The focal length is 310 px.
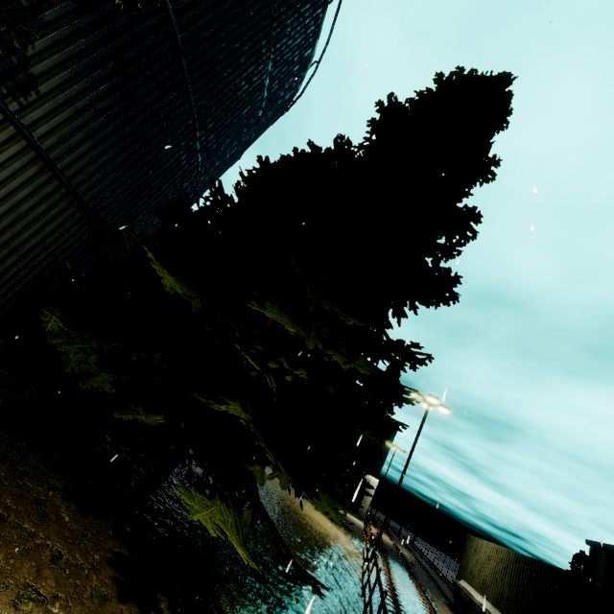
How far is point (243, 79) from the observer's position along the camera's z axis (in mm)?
7574

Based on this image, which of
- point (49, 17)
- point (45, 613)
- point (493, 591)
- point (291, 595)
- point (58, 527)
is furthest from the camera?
point (493, 591)

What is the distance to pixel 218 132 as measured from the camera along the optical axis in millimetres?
8023

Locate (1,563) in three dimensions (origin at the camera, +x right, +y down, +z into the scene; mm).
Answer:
(-2743, 2304, 2756)

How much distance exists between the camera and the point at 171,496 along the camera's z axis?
618cm

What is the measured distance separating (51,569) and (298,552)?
7626 millimetres

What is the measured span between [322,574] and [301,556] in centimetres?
75

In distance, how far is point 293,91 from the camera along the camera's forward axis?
11.3m

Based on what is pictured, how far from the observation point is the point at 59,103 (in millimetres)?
4324

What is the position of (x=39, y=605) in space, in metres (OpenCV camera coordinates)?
(-2.35, 2.63, 2.70)

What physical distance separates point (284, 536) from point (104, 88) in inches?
449

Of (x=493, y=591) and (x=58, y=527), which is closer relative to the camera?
(x=58, y=527)

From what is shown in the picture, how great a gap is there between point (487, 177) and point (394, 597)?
16.0 metres

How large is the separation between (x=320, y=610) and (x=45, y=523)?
574 centimetres

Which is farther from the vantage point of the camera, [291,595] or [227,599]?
[291,595]

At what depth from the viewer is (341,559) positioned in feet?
40.3

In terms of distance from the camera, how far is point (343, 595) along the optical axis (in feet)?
29.7

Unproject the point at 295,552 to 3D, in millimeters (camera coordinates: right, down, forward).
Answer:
(-335, 6843, 8570)

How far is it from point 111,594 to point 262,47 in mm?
10451

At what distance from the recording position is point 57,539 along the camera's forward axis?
3396 mm

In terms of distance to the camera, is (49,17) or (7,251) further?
(7,251)

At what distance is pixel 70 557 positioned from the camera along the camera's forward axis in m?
3.33

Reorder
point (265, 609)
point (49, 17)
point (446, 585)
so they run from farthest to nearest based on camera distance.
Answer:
point (446, 585) > point (265, 609) > point (49, 17)
